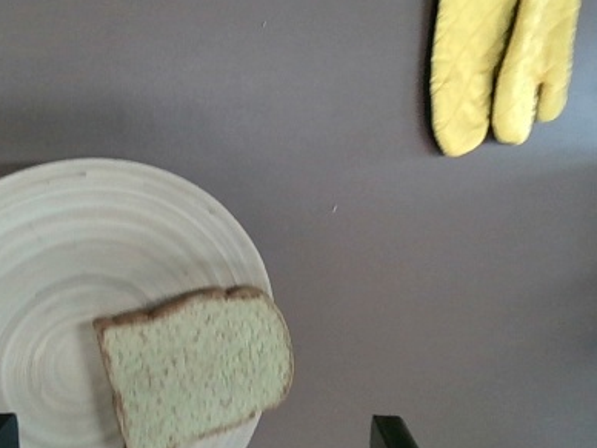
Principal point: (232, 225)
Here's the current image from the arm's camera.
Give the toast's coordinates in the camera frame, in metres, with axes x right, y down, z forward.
[-0.027, 0.112, 0.456]
